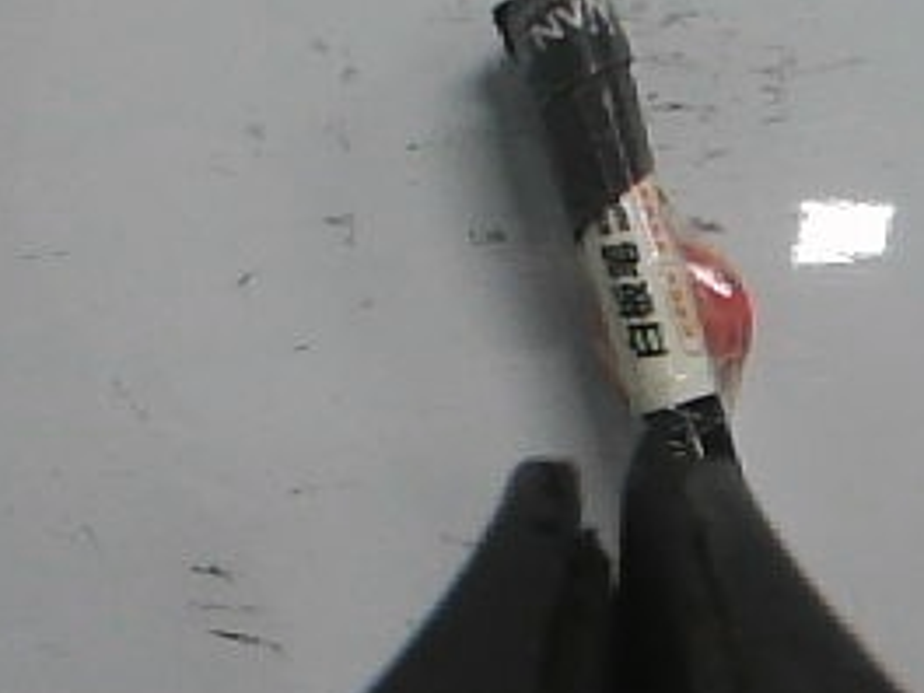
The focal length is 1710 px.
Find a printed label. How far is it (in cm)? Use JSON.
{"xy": [635, 260], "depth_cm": 29.3}
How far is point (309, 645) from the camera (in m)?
0.316
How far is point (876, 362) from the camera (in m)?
0.319
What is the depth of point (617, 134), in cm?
29.5
